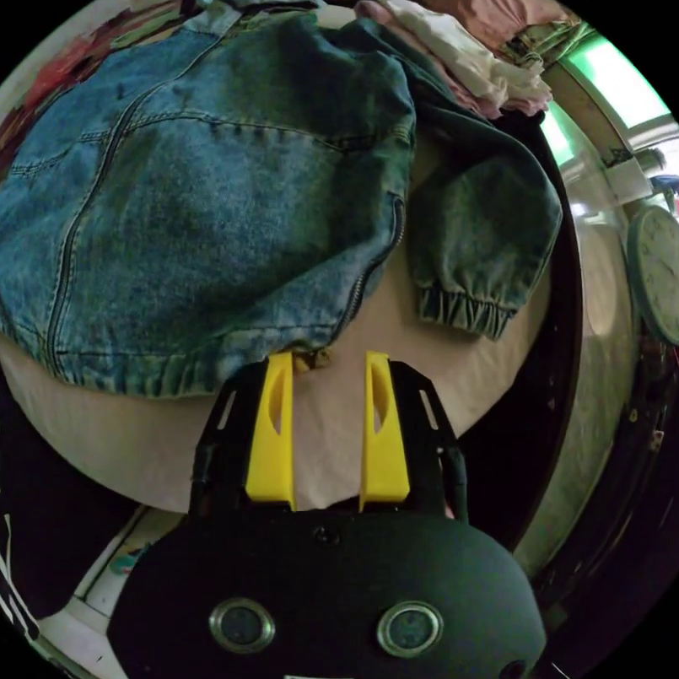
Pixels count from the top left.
Are the camera and the elastic-cuffed sleeve at x=466, y=232 less than 330 millimetres apart? Answer yes or no.
Answer: yes
How far off is the point at x=530, y=288 from whoever took this picture in millimetres? Roughly is fine. Write numbers in words.
Answer: one hundred eighty-six millimetres
If I'm looking through this camera, how far away is the point at x=261, y=449 in millimetres? Roughly is fine. Write numbers in words.
Answer: sixty-seven millimetres
Is the point at x=532, y=334 more remote from the camera than the point at x=313, y=164? Answer yes or no.
Answer: yes
How far is the point at x=277, y=232 from me, looking through this camera in millimetres? Roughly is fine. Write numbers in words.
Answer: one hundred sixty-eight millimetres
